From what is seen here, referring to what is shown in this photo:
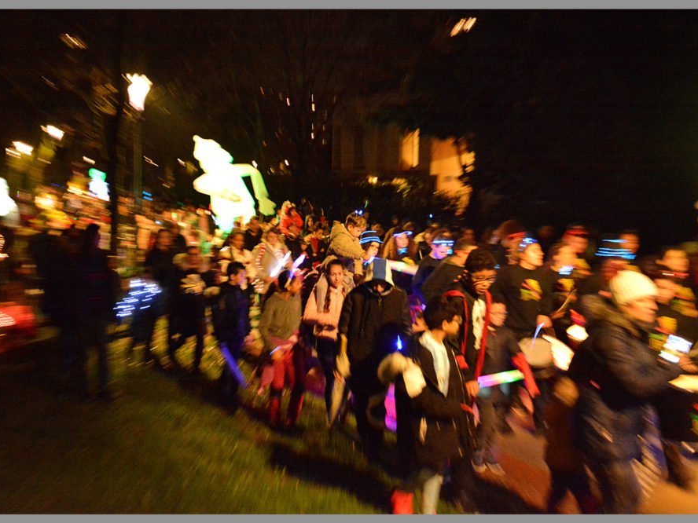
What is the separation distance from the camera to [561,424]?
3394mm

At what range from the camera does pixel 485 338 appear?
386cm

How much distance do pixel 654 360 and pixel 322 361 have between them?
2967 mm

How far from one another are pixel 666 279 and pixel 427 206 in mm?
20367

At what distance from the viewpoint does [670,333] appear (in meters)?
4.60

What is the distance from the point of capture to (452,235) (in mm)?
9576

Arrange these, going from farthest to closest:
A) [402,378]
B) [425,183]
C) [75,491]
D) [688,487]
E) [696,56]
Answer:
[425,183] → [696,56] → [688,487] → [75,491] → [402,378]

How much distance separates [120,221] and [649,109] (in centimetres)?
949

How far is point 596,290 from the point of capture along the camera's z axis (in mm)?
5426

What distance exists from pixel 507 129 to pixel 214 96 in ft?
37.1

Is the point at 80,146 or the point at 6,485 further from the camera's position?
the point at 80,146

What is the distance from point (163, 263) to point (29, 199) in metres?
9.04

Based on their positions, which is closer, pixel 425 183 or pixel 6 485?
pixel 6 485

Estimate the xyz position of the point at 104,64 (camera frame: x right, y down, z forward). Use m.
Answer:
(-4.19, -3.38, 7.68)

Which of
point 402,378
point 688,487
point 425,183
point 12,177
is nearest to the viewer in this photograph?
point 402,378

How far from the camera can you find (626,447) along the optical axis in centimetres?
297

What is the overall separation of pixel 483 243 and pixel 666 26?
4.64 metres

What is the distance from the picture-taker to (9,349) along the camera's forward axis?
7.05m

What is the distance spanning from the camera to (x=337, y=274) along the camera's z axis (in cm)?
476

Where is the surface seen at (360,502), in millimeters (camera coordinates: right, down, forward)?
(89, 1921, 3617)

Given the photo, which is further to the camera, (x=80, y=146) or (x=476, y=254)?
(x=80, y=146)

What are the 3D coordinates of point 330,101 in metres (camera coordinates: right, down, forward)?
(-0.83, -7.11, 20.20)

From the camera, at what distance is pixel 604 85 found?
327 inches
